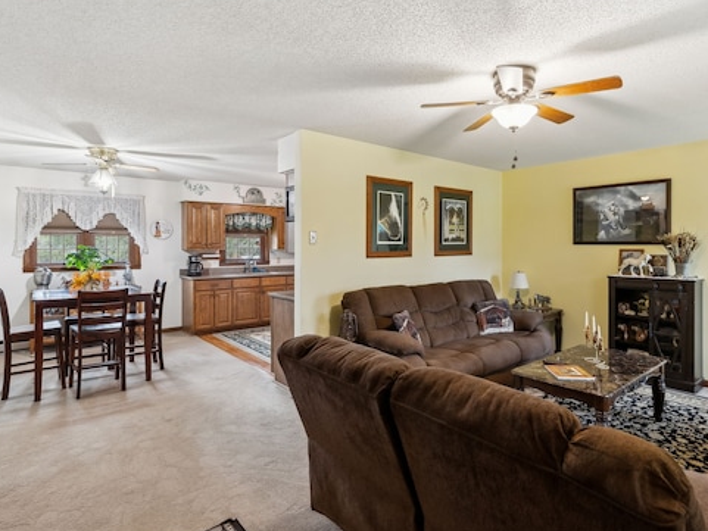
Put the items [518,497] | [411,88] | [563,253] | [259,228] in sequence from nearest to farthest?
[518,497] → [411,88] → [563,253] → [259,228]

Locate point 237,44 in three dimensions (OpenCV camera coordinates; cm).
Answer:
(-59, -113, 219)

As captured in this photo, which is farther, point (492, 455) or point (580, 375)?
point (580, 375)

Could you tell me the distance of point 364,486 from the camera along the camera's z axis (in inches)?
69.7

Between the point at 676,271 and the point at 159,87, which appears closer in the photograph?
the point at 159,87

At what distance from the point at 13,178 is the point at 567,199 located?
6.90 meters

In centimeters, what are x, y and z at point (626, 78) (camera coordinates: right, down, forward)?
(166, -114, 249)

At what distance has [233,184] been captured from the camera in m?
7.21

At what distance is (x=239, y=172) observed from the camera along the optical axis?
20.0 feet

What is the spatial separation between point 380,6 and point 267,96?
133cm

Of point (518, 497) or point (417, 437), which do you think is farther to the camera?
point (417, 437)

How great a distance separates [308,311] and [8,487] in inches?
84.8

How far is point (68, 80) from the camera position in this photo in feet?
8.87

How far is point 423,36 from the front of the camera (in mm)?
2031

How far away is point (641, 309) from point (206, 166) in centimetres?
525

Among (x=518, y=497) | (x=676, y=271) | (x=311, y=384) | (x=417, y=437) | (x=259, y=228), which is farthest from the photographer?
(x=259, y=228)

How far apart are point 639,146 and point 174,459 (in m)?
4.87

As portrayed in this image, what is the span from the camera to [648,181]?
14.0 feet

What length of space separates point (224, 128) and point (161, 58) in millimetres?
1383

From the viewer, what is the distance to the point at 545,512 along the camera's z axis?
1057mm

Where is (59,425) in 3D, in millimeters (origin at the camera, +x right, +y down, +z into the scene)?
(-2177, 1186, 3386)

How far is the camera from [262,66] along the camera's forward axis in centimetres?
246

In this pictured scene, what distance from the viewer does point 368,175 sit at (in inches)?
166
